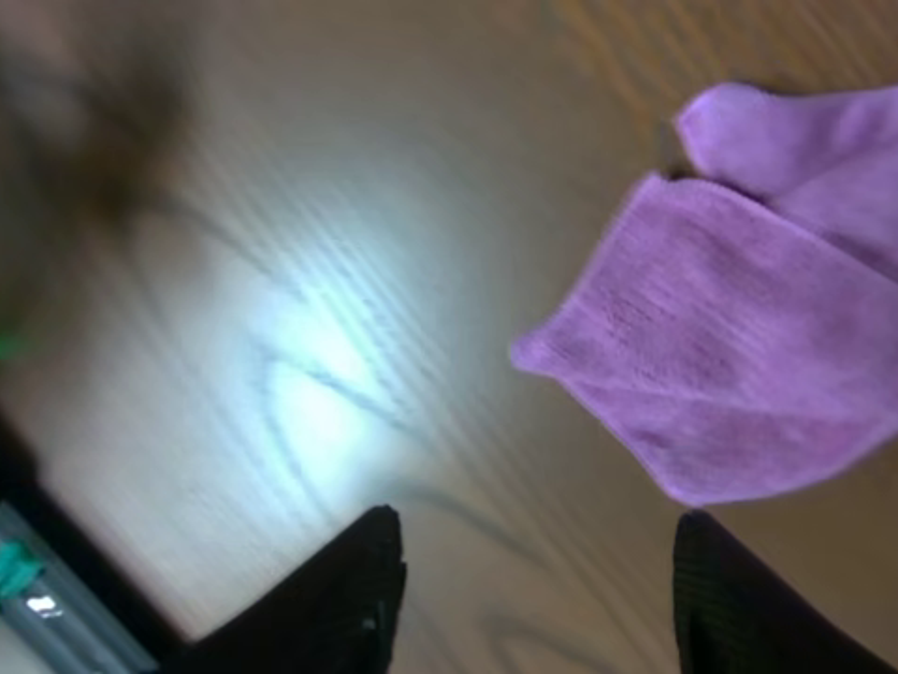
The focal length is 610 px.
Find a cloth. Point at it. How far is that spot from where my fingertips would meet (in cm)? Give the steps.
Where the fingertips would meet: at (533, 557), depth ≈ 9.5 cm
Cloth: at (825, 302), depth ≈ 28.1 cm
Ahead = object depth - fingertip depth = 28.1 - 9.5 = 18.6 cm
Right of the fingertips ≈ 13.6 cm
Down from the fingertips ≈ -5.0 cm
Total distance = √(ahead² + right² + down²) = √(18.6² + 13.6² + (-5.0)²) = 23.6 cm
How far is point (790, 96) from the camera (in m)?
0.270
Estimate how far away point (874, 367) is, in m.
0.281
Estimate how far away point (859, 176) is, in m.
0.271
